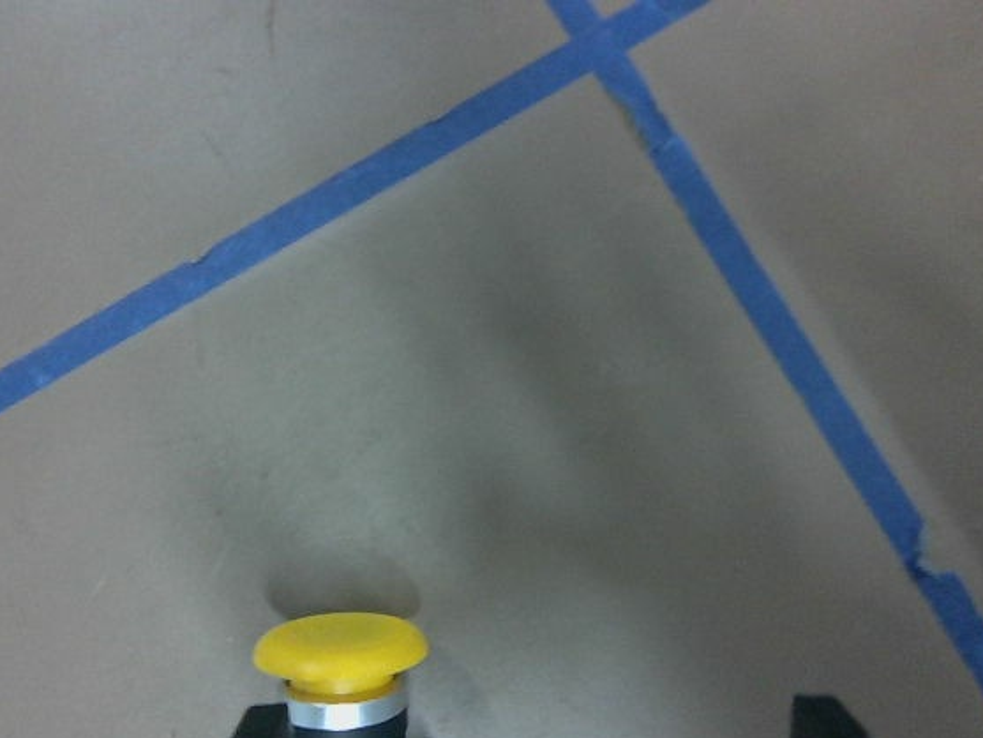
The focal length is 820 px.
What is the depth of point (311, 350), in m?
0.208
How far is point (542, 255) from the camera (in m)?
0.208
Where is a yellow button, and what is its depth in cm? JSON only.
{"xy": [343, 654], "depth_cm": 17.1}
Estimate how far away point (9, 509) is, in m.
0.209
